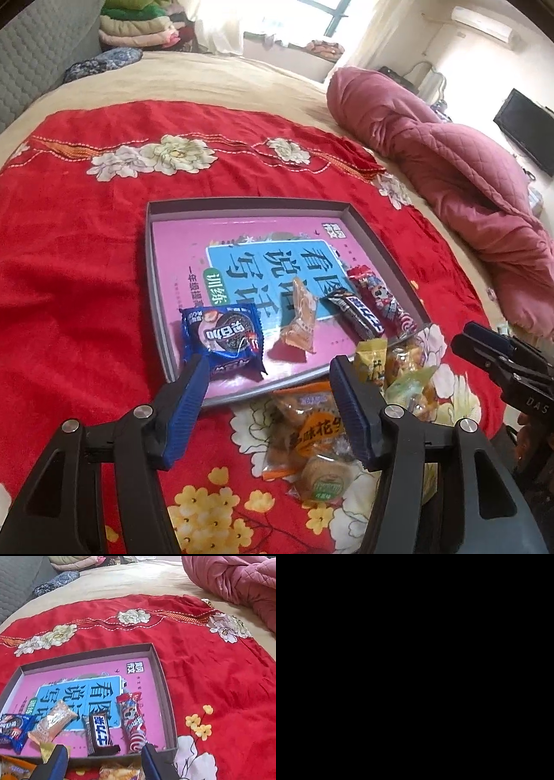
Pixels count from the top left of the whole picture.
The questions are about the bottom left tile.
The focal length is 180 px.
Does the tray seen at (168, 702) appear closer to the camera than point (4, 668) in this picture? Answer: Yes.
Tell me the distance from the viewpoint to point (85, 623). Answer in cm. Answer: Around 51.0 cm.
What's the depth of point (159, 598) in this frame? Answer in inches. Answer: Around 22.4 in.
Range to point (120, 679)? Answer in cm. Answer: Around 32.0 cm.
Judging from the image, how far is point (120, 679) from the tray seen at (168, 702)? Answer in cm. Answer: Around 11.1 cm.
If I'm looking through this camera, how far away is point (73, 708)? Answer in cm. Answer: Around 27.2 cm.
